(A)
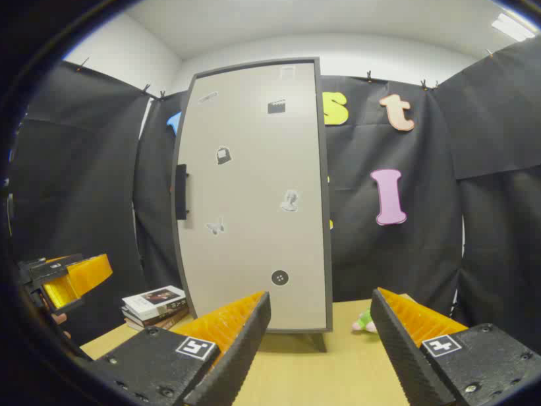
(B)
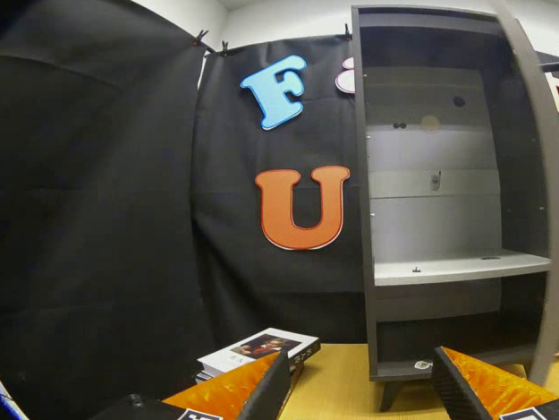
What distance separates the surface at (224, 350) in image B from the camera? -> 576 mm
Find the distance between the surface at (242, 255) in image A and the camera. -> 465 mm
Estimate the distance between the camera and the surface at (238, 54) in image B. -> 1106 mm
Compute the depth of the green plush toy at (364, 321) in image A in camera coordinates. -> 520 mm
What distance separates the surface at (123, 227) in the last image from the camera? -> 785 mm
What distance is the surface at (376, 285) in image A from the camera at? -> 937 mm
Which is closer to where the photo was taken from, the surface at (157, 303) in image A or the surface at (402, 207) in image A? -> the surface at (157, 303) in image A
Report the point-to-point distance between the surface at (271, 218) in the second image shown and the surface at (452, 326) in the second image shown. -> 652 mm
